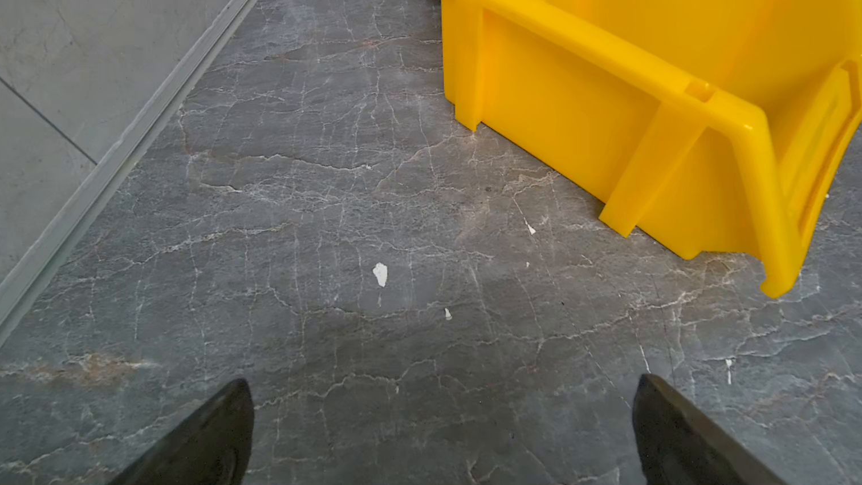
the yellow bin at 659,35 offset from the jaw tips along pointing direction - 166 mm
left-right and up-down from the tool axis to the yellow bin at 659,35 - right by 120 mm and up by 67 mm
